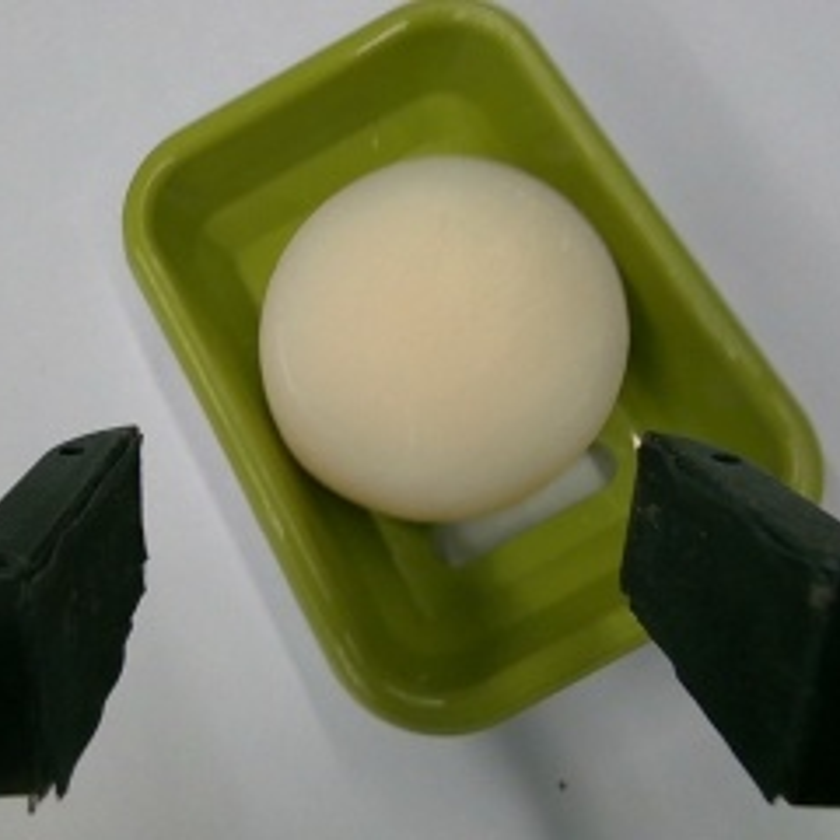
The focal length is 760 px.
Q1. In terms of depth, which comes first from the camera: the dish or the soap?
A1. soap

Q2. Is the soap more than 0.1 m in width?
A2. no

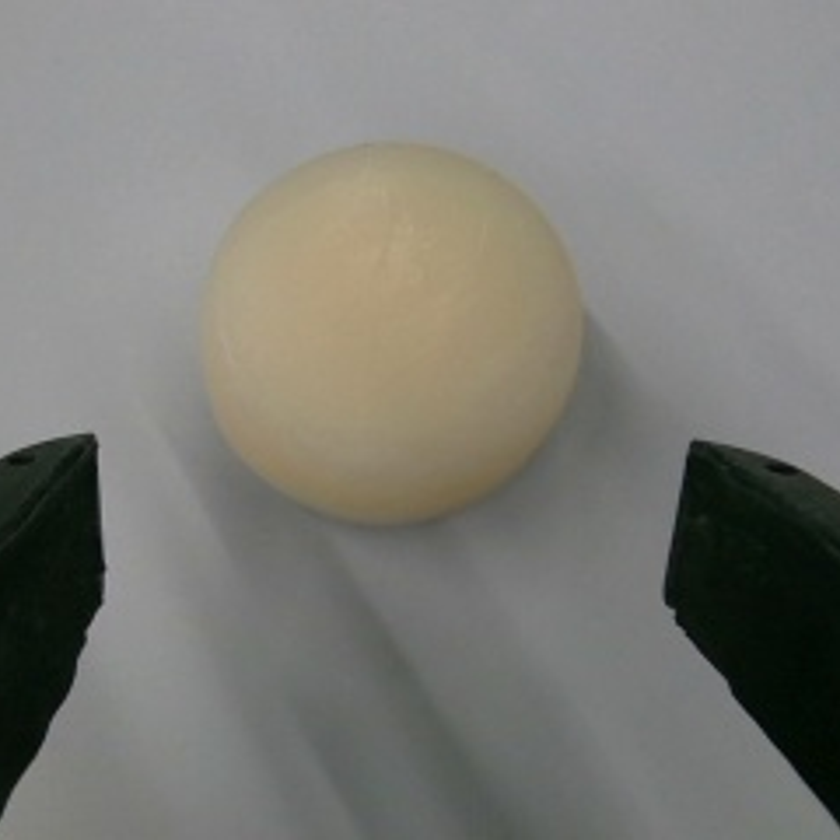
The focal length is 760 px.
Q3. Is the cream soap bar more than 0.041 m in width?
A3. yes

